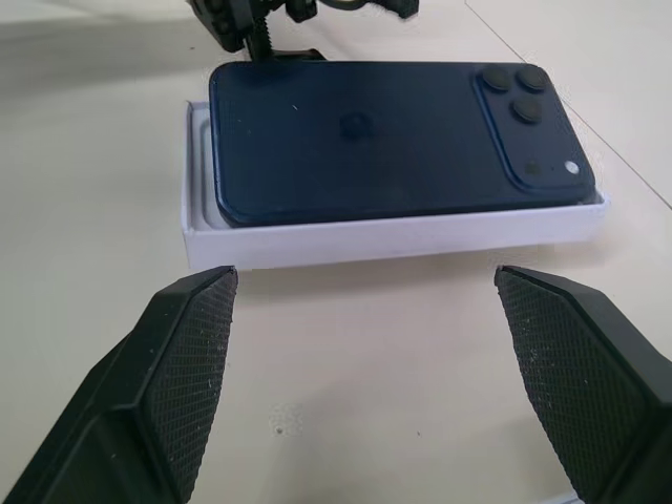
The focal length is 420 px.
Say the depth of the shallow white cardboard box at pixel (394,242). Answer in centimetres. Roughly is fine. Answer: 15 cm
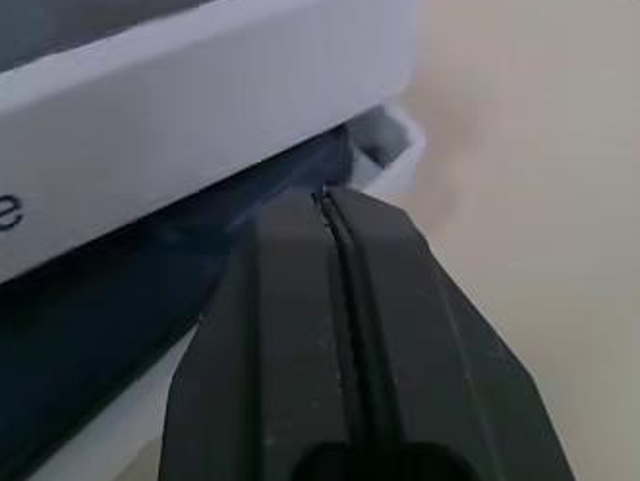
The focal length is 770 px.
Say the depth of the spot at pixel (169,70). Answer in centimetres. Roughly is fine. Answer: 11 cm
